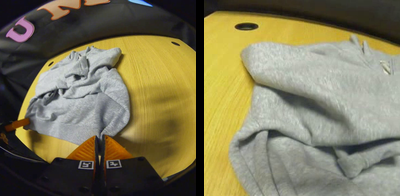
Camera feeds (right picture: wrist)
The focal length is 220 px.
Please give distance of pixel (257, 94) from the grey sweatshirt at (371, 153).
(1) 7.4 centimetres
(2) 15.4 centimetres
Answer: 2
Compute the norm of the vector from pixel (261, 97) to pixel (281, 155).
(1) 13.0 centimetres
(2) 9.0 centimetres
Answer: 2
Which is the closer of the two, pixel (257, 94) or the grey sweatshirt at (371, 153)?
(1) the grey sweatshirt at (371, 153)
(2) pixel (257, 94)
Answer: 1
the depth at pixel (227, 148)?
(1) 41.1 centimetres
(2) 21.1 centimetres
Answer: 2
What's the 3D distance pixel (323, 171) to pixel (227, 148)?
(1) 2.9 centimetres
(2) 1.5 centimetres
(3) 10.4 centimetres
(4) 5.5 centimetres
Answer: 3
Between pixel (227, 101) and pixel (323, 171), which is further from where the shot was taken?
(1) pixel (323, 171)
(2) pixel (227, 101)
Answer: 2
Please report the distance between the lens and pixel (261, 97).
(1) 25.7 centimetres
(2) 12.6 centimetres
Answer: 1
camera to pixel (281, 155) distance pls
(1) 9.4 centimetres
(2) 4.3 centimetres
(3) 43.4 centimetres
(4) 20.2 centimetres
Answer: 4
